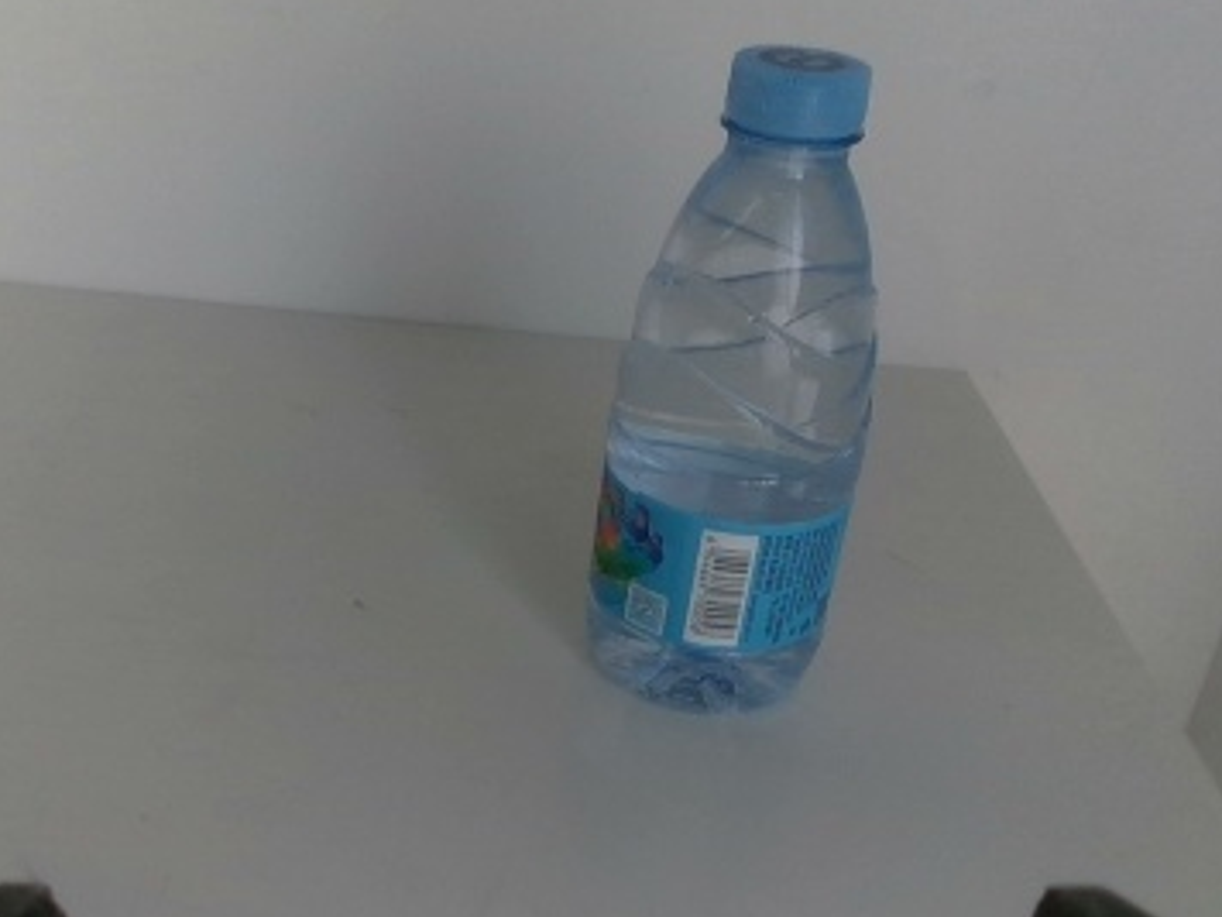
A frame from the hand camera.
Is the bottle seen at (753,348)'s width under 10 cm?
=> Yes
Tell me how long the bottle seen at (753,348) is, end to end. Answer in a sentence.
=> In the real world, the longest dimension of the bottle seen at (753,348) is about 17 cm.
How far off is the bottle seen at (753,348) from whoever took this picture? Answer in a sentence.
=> The distance between the lens and the bottle seen at (753,348) is 37 cm.
